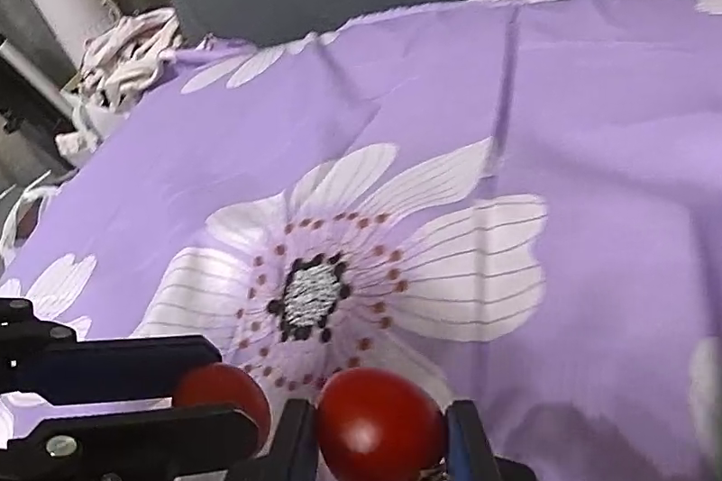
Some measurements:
### What's the actual width across the dark red tomato at (380, 431)?
1.1 in.

### Of the dark red tomato at (380, 431) and the small red fruit at (210, 382), which one is farther from the camera?
The small red fruit.

### What's the as-the-crow-flies distance from the small red fruit at (210, 382) to the dark red tomato at (380, 431)?
2.3 in.

### Please tell me the depth of the purple floral cloth at (561, 212) as seen from the camera.
9.6 in.

